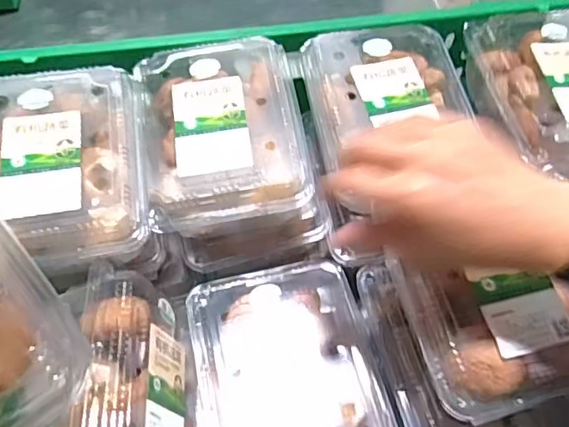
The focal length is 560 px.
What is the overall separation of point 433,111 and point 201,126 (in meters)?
0.19

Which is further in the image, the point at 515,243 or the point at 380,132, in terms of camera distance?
the point at 380,132

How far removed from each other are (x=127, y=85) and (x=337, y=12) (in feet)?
1.59

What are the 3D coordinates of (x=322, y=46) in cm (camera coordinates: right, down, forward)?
(3.3, -14.6, 48.9)

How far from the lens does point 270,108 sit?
1.454 feet

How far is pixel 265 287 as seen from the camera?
0.44 m

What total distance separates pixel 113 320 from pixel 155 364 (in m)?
0.04

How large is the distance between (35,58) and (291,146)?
0.24 meters

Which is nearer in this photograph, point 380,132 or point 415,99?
point 380,132

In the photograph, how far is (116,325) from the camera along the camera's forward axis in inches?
15.17

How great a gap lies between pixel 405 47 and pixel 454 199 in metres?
0.27

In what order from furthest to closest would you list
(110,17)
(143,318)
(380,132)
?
(110,17) > (143,318) > (380,132)

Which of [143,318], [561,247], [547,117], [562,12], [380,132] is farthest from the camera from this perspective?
[562,12]

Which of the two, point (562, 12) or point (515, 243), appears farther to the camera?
point (562, 12)

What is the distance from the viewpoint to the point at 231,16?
33.79 inches

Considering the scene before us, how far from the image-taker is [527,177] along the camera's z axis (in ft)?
1.00

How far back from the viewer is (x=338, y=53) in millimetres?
480

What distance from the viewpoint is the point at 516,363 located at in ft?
1.11

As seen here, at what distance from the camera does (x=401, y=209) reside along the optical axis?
0.31 m

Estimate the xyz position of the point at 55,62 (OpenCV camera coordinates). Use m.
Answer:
(-0.194, -0.128, 0.482)

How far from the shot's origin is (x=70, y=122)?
1.428ft

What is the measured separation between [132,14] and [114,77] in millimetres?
452

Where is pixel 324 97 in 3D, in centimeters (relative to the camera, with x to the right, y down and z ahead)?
(3.4, -9.7, 46.7)
